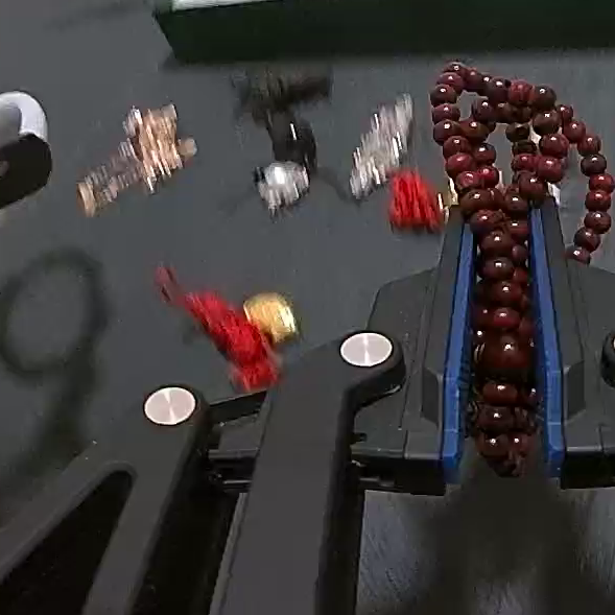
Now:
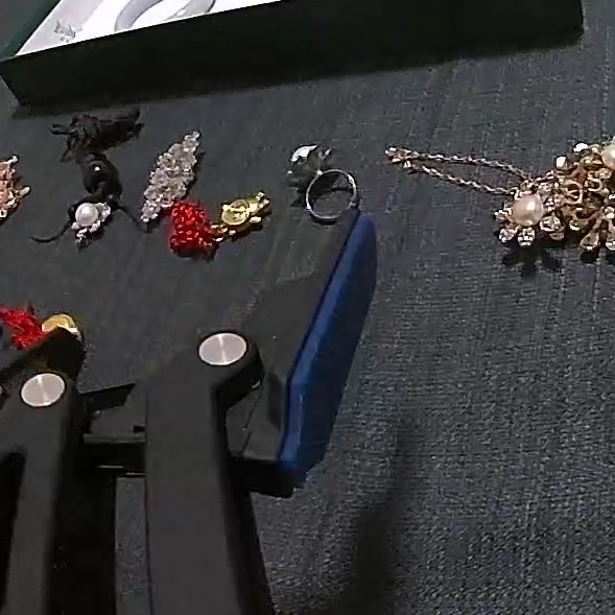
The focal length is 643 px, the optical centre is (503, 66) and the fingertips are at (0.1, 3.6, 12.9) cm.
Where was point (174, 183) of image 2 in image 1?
[387, 153]
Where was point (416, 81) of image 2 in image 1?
out of view
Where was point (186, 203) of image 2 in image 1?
[407, 174]
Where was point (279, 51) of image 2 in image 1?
[482, 23]
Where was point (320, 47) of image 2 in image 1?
[527, 22]
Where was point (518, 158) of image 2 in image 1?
out of view
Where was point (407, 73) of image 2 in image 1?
out of view
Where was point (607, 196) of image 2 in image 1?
out of view
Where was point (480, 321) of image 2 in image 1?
out of view
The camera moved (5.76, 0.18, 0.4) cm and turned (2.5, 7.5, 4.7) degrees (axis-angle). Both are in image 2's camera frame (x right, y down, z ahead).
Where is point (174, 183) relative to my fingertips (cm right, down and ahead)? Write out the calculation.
In image 1: (387, 153)
Lens distortion: too large to triangulate
Estimated depth ≈ 22.5 cm
Right of the camera ≈ -12.9 cm
Down from the camera ≈ 4.6 cm
Offset = (right, down, depth) - fingertips = (-12.9, 4.6, 22.5) - (0.1, 3.6, 12.9) = (-13.0, 1.0, 9.6) cm
Would closing now pinch that exact spot? no
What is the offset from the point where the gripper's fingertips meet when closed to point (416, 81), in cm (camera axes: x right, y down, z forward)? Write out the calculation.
In image 1: out of view, so can't triangulate
Estimated depth ≈ 25.9 cm
Right of the camera = (x - centre x) * depth / focal length = (416 - 503) * 25.9 / 643 = -3.5 cm
Down from the camera = (y - centre y) * depth / focal length = (81 - 66) * 25.9 / 643 = 0.6 cm
Offset = (right, down, depth) - fingertips = (-3.5, 0.6, 25.9) - (0.1, 3.6, 12.9) = (-3.6, -3.0, 13.0) cm
Would closing now pinch that exact spot? no
